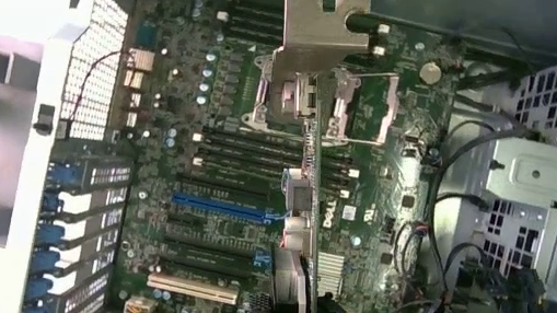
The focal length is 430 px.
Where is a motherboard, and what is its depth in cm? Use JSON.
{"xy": [221, 157], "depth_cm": 41.0}
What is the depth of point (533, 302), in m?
0.325
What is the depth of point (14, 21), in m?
0.430
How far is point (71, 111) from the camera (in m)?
0.303
